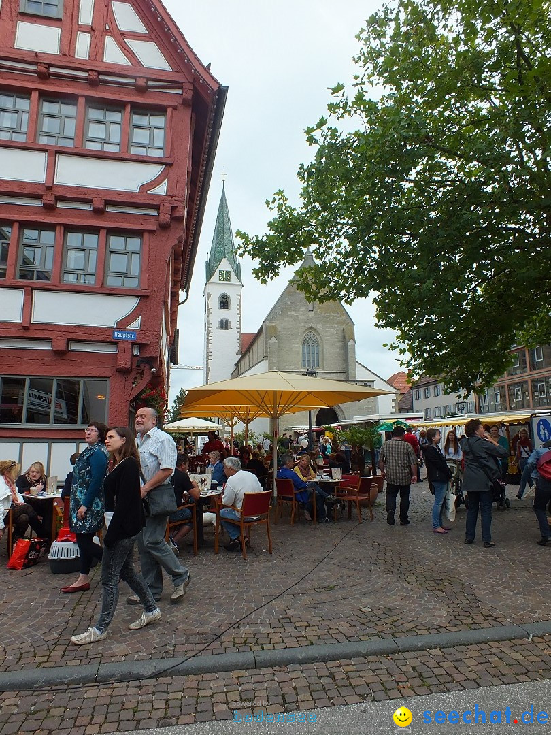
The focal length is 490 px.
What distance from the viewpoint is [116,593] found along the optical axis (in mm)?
4184

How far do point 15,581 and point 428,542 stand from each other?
583 centimetres

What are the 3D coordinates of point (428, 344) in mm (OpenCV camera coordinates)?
(3005, -446, 9570)

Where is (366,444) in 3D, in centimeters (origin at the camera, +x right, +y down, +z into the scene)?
(338, 285, 1817)

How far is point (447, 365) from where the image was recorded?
10258mm

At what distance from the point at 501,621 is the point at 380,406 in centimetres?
4553

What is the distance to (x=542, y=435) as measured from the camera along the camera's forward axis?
35.9 feet

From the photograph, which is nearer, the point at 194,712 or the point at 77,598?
the point at 194,712

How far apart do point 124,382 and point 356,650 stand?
756cm

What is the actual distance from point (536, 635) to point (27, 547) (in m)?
5.98

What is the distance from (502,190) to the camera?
8391 mm

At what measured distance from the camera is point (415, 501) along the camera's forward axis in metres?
12.9

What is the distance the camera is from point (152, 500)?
4746mm

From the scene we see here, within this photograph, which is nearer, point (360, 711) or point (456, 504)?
point (360, 711)

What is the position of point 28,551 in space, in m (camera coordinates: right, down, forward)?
(-3.29, 2.45, 6.52)

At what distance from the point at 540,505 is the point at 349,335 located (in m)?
42.6

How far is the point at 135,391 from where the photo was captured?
33.5 feet

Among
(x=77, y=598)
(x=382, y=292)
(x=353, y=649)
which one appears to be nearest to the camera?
(x=353, y=649)

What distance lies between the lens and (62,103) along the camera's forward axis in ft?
35.3

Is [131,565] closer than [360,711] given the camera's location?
No

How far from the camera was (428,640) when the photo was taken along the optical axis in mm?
4062

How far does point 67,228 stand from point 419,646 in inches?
395

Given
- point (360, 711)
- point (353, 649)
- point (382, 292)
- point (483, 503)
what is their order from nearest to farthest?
point (360, 711)
point (353, 649)
point (483, 503)
point (382, 292)
